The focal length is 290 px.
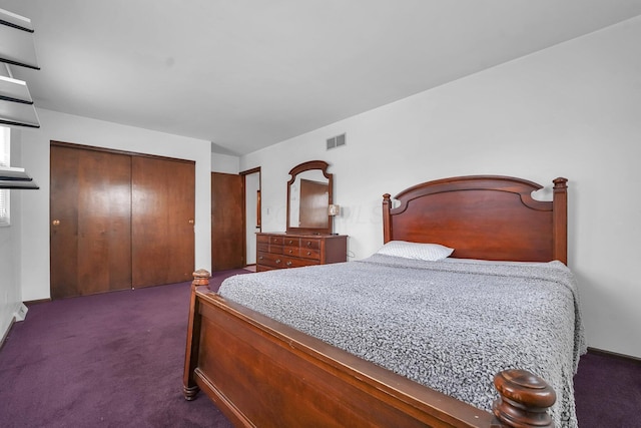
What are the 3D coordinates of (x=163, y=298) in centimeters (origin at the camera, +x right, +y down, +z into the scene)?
(-204, 110, 376)

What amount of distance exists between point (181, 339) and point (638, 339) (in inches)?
137

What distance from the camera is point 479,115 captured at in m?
2.75

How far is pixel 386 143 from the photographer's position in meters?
3.48

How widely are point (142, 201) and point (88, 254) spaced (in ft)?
3.17

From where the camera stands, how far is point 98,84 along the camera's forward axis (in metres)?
2.97

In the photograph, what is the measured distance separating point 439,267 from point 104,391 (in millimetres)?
2326

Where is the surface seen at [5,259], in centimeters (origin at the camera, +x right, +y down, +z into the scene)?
(-285, 41, 261)

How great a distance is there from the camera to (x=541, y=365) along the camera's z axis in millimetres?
709

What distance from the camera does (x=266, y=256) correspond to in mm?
4262

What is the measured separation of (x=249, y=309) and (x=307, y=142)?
3.51 meters

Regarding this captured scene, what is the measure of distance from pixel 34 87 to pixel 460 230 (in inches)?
180

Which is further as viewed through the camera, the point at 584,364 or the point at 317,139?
the point at 317,139

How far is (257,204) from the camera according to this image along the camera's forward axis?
6227mm

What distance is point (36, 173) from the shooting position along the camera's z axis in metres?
3.57

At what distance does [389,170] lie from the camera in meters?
3.43

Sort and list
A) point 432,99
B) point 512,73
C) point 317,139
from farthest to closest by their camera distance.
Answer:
1. point 317,139
2. point 432,99
3. point 512,73

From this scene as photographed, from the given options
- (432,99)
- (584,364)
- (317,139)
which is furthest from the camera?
(317,139)

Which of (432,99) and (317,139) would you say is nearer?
(432,99)

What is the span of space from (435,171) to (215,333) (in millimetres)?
2547

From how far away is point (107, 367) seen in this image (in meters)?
2.01

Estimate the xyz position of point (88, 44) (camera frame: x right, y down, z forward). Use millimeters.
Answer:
(-1837, -1341, 2287)

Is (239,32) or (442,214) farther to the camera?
(442,214)
